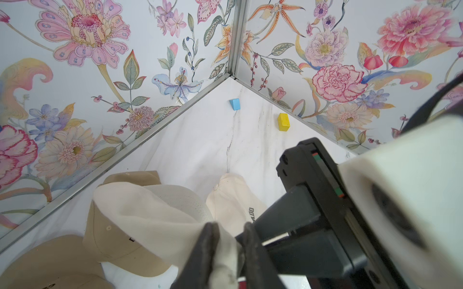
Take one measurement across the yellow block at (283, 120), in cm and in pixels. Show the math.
True size ≈ 6.6 cm
Edge pixels: (282, 113), (285, 131)
Apparent size = sqrt((285 - 282)^2 + (131 - 113)^2) = 18 px
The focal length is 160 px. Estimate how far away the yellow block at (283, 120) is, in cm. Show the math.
Distance = focal length * true size / apparent size = 160 * 6.6 / 18 = 58.7 cm
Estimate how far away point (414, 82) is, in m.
0.448
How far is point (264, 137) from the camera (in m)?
0.593
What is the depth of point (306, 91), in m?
0.651
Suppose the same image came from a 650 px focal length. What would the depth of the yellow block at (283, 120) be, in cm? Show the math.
Distance = focal length * true size / apparent size = 650 * 6.6 / 18 = 238.3 cm
